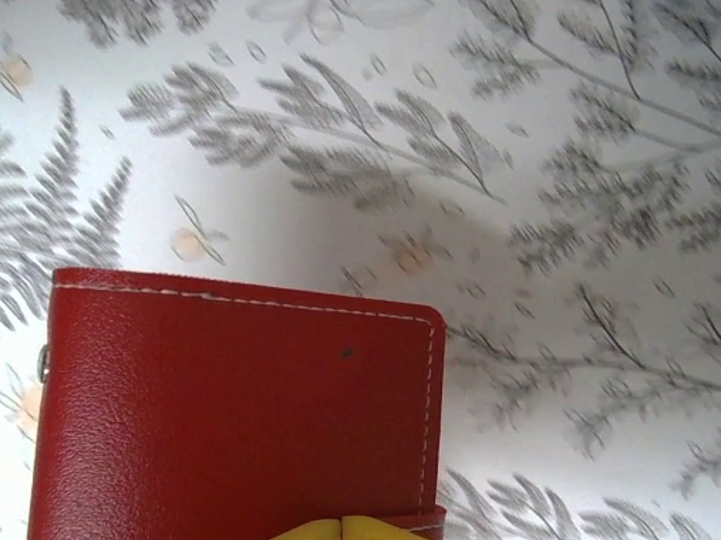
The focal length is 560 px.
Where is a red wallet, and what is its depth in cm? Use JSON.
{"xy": [219, 415], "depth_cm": 9.2}
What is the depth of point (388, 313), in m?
0.101
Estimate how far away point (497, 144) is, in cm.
15.1
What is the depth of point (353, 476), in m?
0.097
